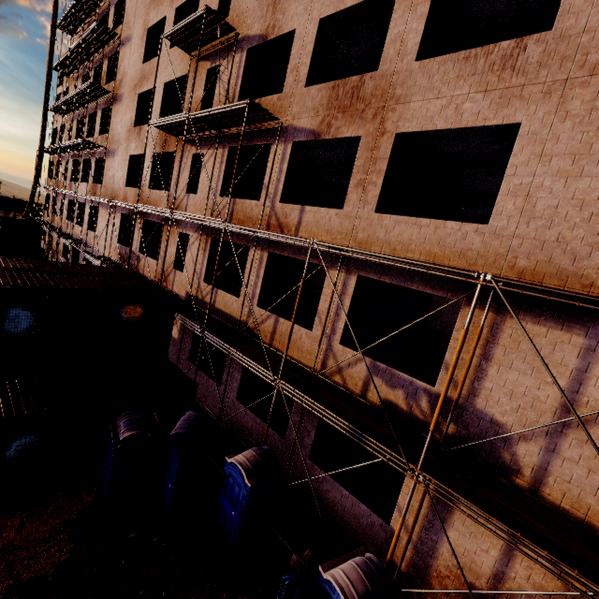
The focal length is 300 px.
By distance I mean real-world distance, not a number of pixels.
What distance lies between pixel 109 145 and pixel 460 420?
1156 inches

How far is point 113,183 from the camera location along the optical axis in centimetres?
2272

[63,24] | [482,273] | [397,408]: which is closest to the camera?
[482,273]

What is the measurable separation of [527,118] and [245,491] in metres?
10.7

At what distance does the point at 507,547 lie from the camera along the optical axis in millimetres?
6301

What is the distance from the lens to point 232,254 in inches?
610

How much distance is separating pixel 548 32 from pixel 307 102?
6.57 meters

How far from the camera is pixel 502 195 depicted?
6598mm

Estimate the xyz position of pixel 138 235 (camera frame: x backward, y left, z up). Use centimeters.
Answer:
(-1939, 1045, 415)

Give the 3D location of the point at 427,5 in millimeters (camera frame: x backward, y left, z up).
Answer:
(-7824, -3338, 7690)

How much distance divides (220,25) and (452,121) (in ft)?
37.3

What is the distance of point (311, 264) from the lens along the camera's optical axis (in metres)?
20.2

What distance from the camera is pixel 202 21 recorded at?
41.3 feet

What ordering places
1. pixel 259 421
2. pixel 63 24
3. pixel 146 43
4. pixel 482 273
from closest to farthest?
pixel 482 273
pixel 259 421
pixel 146 43
pixel 63 24

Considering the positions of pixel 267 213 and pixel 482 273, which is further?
pixel 267 213

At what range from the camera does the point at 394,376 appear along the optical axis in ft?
26.3

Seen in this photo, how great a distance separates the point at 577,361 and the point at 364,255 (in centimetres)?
505

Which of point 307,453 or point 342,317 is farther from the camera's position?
point 307,453

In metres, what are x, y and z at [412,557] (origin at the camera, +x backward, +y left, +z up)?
(-7.55, -2.84, -6.50)

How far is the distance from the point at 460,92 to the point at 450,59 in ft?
3.11

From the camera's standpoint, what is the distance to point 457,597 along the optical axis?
6871 millimetres

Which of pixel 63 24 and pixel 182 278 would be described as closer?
pixel 182 278

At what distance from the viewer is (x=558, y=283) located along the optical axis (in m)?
5.94
